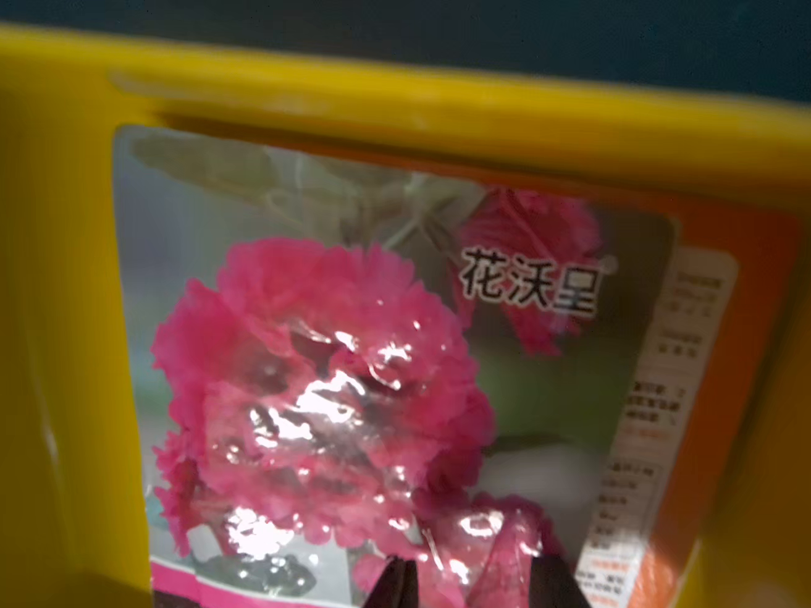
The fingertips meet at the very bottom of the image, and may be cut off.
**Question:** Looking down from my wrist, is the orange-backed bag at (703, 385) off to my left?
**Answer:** nope

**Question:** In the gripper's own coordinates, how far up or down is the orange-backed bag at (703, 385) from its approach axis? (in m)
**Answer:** 0.043 up

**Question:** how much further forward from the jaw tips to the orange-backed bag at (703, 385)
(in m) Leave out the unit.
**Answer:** 0.015

